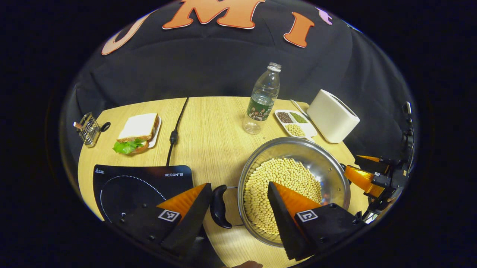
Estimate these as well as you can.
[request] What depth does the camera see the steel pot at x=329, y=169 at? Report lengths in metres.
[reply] 0.226 m
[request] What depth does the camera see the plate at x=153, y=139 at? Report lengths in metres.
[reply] 0.244 m
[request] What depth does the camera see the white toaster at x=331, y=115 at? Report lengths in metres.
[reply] 0.343 m
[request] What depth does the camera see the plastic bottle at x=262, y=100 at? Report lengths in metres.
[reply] 0.271 m
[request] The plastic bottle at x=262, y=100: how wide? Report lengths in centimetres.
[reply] 6.0 cm
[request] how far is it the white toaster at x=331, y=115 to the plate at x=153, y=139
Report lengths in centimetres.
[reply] 59.1 cm
